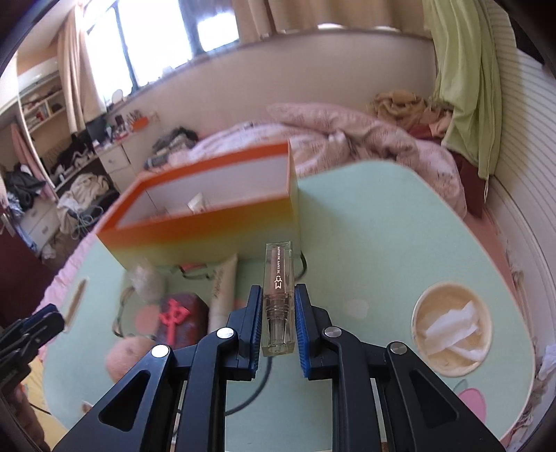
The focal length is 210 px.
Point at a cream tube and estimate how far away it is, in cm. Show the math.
Position in the image: (224, 285)
Edges: (212, 292), (235, 295)
Size in pixels = √((235 - 212)² + (295 - 292)²) = 23 px
Actual size ≈ 1.9 cm
Depth = focal length · actual size / size in pixels = 210 · 1.9 / 23 = 17.3 cm
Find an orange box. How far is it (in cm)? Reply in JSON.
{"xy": [209, 223], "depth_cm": 17.2}
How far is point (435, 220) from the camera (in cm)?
18.9
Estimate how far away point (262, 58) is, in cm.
88.8
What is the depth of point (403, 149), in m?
0.320
